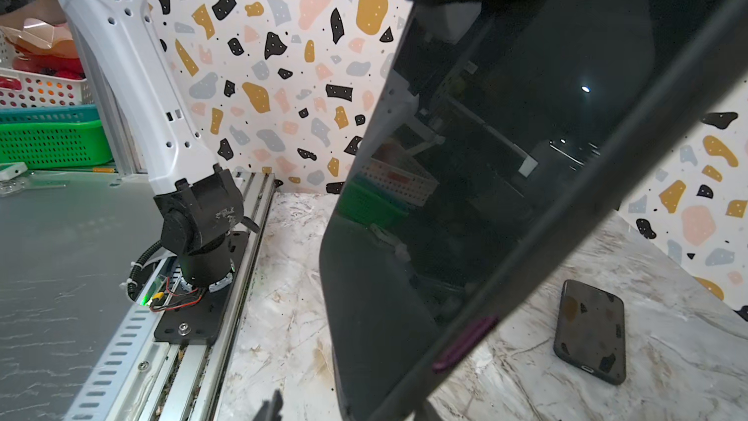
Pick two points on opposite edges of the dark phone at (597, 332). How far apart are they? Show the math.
Physical span ~ 8.5 cm
Opposite edges: (556, 326), (625, 337)
Apparent span = sqrt((625 - 556)**2 + (337 - 326)**2) = 70 px
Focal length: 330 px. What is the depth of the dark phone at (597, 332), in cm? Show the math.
Depth = focal length * physical span / apparent span = 330 * 8.5 / 70 = 40.1 cm
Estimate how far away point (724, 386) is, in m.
0.392
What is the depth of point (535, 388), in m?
0.372
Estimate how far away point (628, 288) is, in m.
0.516
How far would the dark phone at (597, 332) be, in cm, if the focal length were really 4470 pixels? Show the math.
Depth = focal length * physical span / apparent span = 4470 * 8.5 / 70 = 542.8 cm
